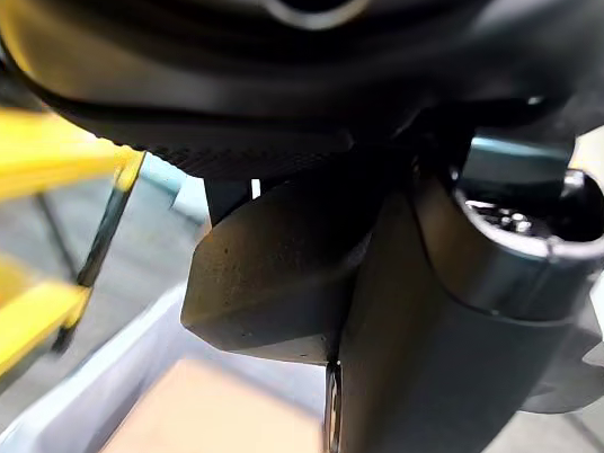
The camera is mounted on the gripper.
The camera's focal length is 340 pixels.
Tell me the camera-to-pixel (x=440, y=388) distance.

6.2cm

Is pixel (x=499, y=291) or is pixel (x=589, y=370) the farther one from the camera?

Pixel (x=589, y=370)

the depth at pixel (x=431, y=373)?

6.1cm

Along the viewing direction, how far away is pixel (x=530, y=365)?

5.8cm

